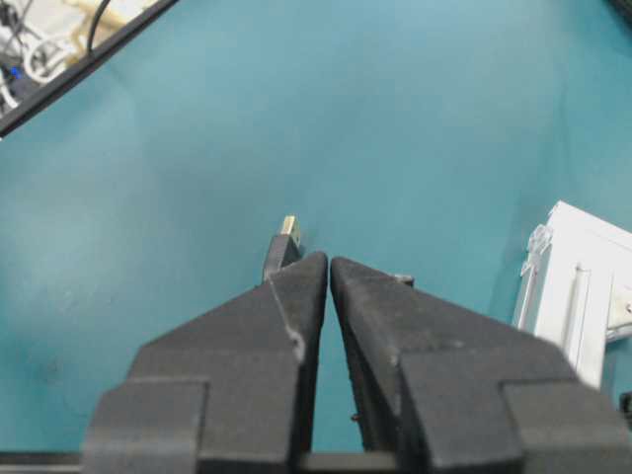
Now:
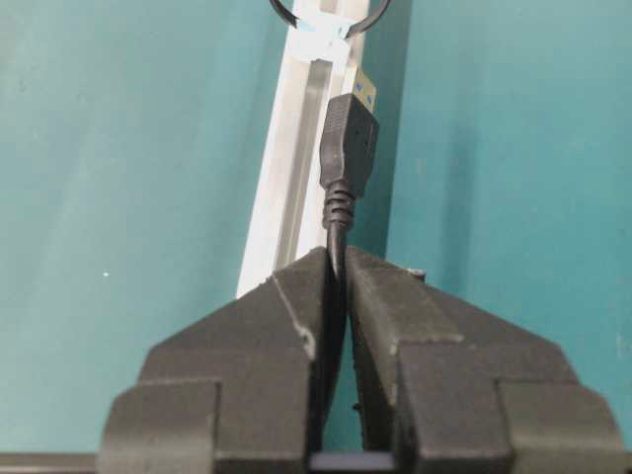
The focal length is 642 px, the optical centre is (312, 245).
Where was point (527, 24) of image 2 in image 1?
out of view
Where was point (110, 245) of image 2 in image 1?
out of view
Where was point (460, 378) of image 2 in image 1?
on the gripper
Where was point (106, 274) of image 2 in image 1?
out of view
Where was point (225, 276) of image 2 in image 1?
out of view
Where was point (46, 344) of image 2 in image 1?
out of view
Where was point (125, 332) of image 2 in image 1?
out of view
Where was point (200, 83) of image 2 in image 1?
out of view
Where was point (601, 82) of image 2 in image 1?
out of view
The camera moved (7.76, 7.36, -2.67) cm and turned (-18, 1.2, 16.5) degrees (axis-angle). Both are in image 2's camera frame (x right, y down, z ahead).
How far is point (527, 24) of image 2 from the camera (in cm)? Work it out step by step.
Same point in image 1: out of view, so can't triangulate
Estimated depth ≈ 29.3 cm
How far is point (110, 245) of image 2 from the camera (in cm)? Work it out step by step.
Same point in image 1: out of view, so can't triangulate
Estimated depth ≈ 23.6 cm
